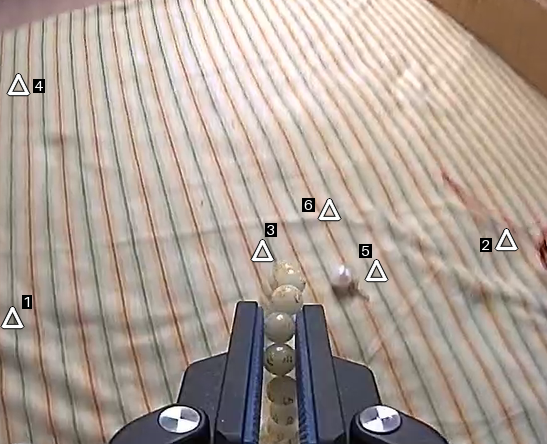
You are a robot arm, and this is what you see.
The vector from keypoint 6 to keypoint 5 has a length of 4 centimeters.
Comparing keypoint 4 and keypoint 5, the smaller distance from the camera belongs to keypoint 5.
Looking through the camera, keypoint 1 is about 19 centimeters away.
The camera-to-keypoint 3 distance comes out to 22 centimeters.
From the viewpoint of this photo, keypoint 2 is 24 centimeters away.
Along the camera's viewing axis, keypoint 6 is 24 centimeters out.
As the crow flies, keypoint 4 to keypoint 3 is 18 centimeters.
